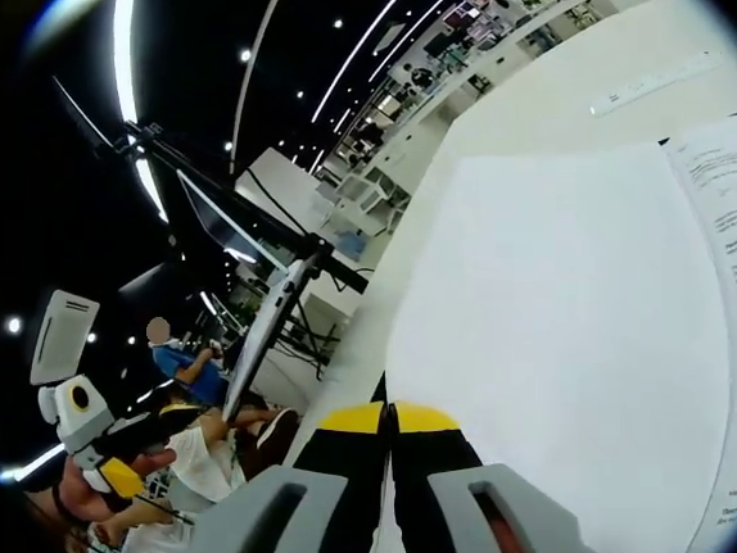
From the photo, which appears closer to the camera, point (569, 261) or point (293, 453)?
point (569, 261)

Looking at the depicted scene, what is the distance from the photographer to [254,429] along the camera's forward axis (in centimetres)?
112.0

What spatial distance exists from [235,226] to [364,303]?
0.808 ft

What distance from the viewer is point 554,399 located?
109 millimetres

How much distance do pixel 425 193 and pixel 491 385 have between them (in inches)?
18.90

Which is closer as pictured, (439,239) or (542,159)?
(542,159)

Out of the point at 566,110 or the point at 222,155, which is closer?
the point at 566,110

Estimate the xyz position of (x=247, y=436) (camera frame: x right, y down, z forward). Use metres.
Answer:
(-0.635, 0.811, 1.114)

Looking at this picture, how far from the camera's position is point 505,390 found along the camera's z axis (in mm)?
143

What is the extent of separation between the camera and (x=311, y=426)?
34.6 centimetres

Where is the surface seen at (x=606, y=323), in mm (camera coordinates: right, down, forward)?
(127, 24, 102)

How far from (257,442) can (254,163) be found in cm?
461.5

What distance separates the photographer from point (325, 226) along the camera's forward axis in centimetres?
433.3

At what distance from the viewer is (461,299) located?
0.243m

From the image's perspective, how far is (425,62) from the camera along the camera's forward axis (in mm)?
4018

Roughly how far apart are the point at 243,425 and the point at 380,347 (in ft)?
4.322

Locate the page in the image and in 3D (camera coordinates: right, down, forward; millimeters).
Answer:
[552, 307], at (120, 19, 147)

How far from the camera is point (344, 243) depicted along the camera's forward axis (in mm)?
3984
